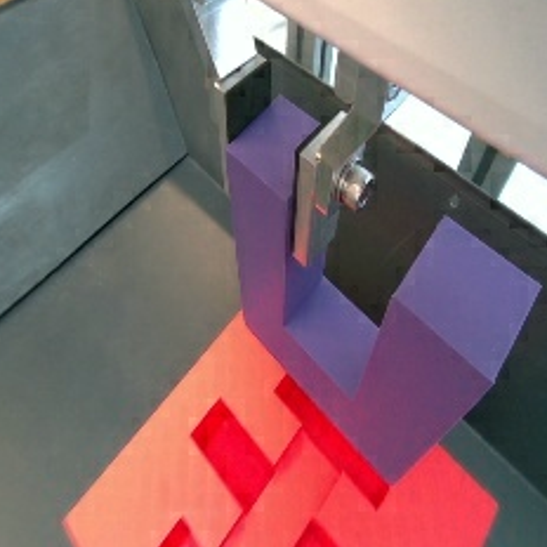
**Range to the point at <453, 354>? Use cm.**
~10.4cm

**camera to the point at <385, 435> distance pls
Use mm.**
~162mm

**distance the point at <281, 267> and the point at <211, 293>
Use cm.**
~27.3cm

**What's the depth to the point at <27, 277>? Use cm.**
~40.9cm

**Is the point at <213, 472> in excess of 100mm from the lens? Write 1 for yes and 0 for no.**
1

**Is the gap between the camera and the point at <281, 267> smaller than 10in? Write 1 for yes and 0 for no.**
1

